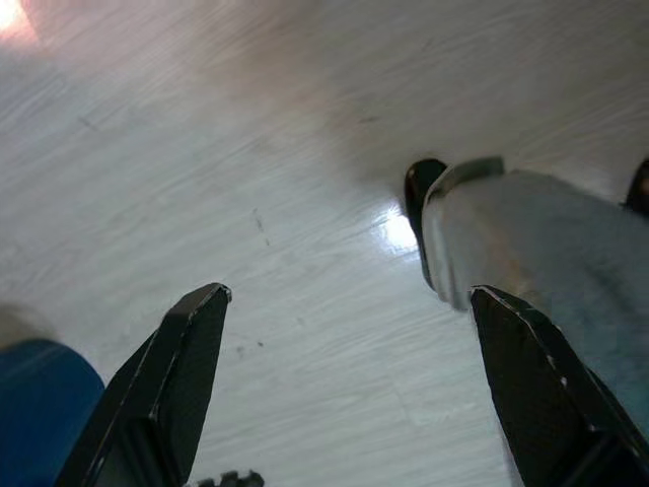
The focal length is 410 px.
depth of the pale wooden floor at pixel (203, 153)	60.7 centimetres
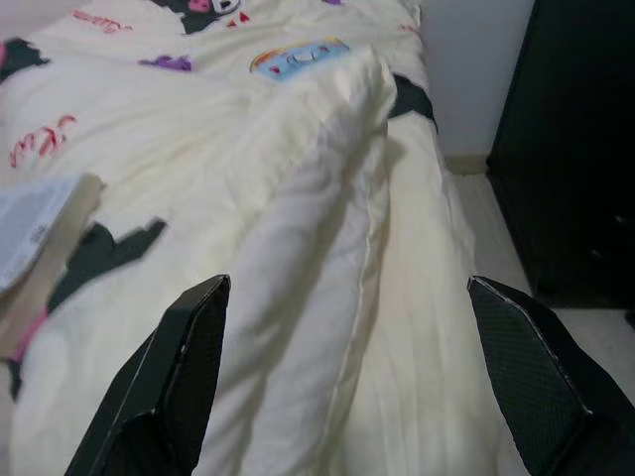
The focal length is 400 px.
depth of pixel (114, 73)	42.7 centimetres
